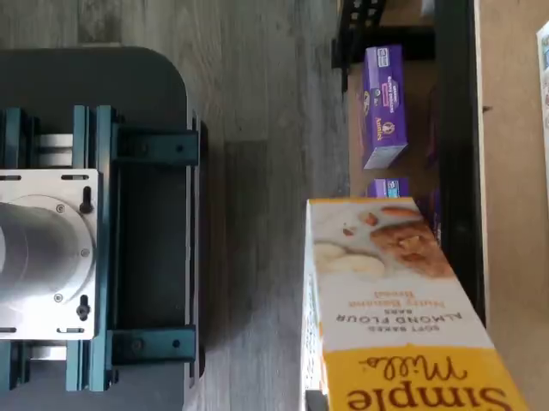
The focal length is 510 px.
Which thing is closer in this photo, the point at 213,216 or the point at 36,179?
the point at 36,179

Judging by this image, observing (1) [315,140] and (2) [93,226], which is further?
(1) [315,140]

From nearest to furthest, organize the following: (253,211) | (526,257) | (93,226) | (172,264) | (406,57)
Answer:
(526,257) < (93,226) < (172,264) < (406,57) < (253,211)

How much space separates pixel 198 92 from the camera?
3.274 ft

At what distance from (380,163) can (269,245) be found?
261mm

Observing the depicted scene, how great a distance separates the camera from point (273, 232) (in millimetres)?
969

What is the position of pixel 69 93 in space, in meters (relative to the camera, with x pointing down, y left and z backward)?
(-0.153, 0.268, -0.658)

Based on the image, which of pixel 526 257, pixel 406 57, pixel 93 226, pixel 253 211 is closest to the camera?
pixel 526 257

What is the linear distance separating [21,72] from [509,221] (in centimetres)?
63.4

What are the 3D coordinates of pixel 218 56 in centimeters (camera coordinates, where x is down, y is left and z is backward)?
(-30.7, 12.3, -100.3)

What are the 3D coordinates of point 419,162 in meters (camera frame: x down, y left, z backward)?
(-0.090, -0.238, -0.892)

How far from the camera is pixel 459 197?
0.904ft

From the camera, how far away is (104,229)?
57.6cm

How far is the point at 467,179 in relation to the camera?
0.266 meters

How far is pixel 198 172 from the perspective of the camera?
2.278ft

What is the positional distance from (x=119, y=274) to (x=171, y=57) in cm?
53.8

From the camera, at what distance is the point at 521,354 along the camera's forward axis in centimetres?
23.7

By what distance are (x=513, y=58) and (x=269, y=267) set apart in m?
0.747

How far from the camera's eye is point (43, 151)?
64.3 cm

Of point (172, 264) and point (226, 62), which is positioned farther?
point (226, 62)

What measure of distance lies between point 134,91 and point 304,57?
1.433ft

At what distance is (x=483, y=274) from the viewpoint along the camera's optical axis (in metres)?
0.246

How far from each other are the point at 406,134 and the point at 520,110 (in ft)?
1.500
